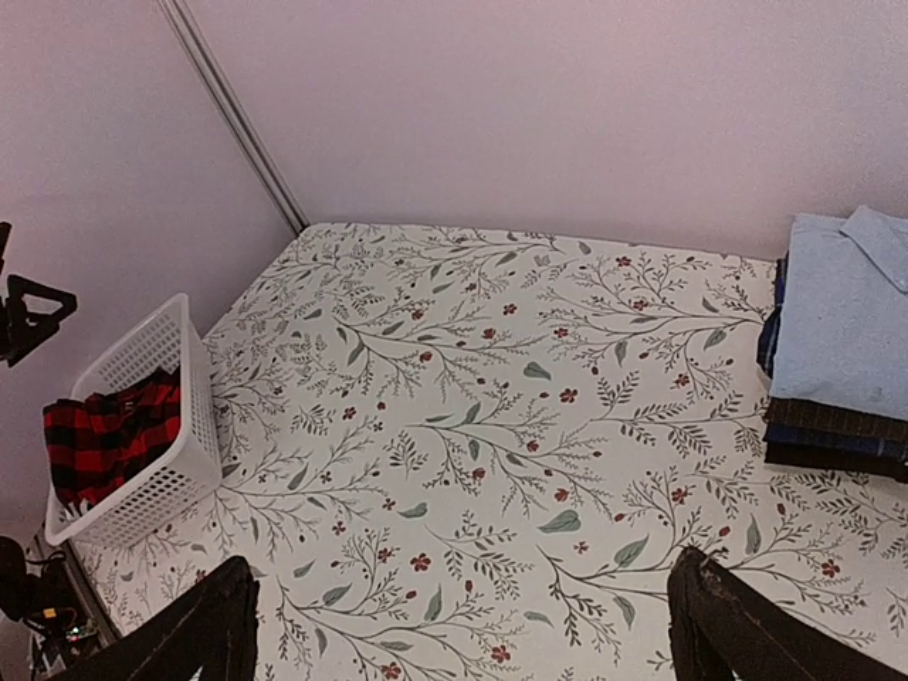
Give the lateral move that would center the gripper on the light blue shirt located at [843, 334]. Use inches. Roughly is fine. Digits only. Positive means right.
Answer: 11
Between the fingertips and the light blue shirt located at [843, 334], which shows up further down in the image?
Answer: the fingertips
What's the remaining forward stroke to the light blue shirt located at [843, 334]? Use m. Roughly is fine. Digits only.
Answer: 0.17
